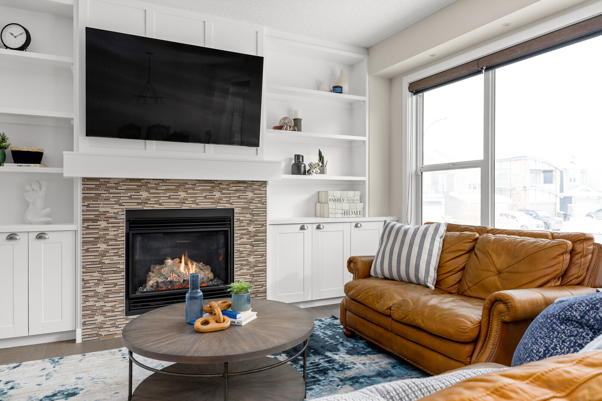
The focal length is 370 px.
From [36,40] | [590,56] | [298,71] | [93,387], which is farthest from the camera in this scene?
[298,71]

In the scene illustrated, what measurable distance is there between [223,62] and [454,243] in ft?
8.16

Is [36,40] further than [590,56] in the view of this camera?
Yes

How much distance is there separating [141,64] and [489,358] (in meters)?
3.17

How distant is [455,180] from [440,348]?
6.70 feet

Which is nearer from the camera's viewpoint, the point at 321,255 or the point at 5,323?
the point at 5,323

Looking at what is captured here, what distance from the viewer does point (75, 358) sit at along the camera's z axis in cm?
252

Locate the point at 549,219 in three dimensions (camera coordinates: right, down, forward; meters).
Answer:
(1.90, 0.15, 2.79)

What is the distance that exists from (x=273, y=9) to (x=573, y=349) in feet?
10.8

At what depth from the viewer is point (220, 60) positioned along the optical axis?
10.8 ft

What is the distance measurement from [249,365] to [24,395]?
4.15ft

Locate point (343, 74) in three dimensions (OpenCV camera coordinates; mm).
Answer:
(483, -1428, 4148)

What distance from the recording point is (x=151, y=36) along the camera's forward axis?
10.3ft

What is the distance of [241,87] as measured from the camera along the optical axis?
340cm

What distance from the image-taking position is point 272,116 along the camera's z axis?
398 cm

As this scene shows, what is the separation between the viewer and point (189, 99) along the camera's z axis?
3195 millimetres

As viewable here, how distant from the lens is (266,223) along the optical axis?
353 cm

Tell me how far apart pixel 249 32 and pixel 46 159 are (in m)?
2.13

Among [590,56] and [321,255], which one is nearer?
[590,56]

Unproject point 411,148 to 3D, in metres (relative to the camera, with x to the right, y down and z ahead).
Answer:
(1.23, -0.58, 4.04)

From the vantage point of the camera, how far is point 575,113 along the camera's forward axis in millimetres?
2609

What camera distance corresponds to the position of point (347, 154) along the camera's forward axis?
443 cm

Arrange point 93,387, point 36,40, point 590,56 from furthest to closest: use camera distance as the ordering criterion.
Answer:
1. point 36,40
2. point 590,56
3. point 93,387
